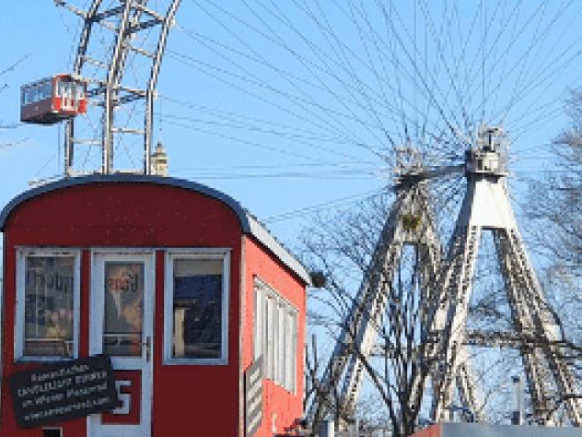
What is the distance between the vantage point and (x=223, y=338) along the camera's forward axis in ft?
73.6

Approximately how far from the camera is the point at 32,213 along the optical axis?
22.8 metres

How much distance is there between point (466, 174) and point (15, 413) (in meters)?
23.9

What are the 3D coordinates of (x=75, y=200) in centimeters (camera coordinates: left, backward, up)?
(208, -2266, 18)

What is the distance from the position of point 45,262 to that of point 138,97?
70.6ft

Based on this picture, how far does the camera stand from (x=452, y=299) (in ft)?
149

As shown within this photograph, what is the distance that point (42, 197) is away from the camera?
2274 centimetres

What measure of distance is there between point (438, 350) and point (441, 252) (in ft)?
7.05

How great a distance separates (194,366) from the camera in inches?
883

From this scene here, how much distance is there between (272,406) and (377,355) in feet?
68.3

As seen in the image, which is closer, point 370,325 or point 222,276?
point 222,276

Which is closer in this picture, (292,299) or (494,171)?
(292,299)

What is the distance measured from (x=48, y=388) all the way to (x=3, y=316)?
841mm

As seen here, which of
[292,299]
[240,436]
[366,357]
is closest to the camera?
[240,436]

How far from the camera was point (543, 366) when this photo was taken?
151 ft

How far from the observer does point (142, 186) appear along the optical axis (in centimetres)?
2256

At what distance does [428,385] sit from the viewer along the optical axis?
45.3m

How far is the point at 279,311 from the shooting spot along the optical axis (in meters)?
25.1

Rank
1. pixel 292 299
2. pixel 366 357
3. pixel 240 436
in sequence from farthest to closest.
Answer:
pixel 366 357
pixel 292 299
pixel 240 436

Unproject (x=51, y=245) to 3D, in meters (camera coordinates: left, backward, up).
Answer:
(2.31, -22.66, -0.26)

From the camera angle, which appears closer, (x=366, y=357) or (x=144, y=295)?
(x=144, y=295)

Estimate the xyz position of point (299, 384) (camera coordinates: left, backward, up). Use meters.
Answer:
(-0.10, -26.99, -1.92)

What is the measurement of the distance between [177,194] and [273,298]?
243 centimetres
